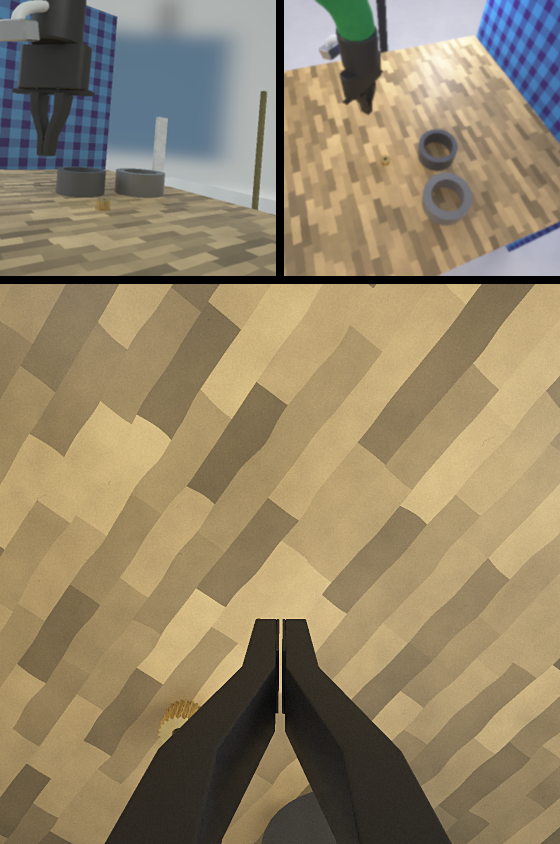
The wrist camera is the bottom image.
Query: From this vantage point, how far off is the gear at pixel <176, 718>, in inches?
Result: 10 in.
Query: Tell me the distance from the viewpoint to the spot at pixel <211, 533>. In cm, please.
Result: 23 cm.
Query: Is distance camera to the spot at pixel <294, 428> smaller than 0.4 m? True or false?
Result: True.
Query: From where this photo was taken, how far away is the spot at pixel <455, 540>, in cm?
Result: 23 cm.
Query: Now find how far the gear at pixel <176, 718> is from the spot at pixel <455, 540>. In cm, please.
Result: 18 cm.
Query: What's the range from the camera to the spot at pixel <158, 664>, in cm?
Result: 25 cm.
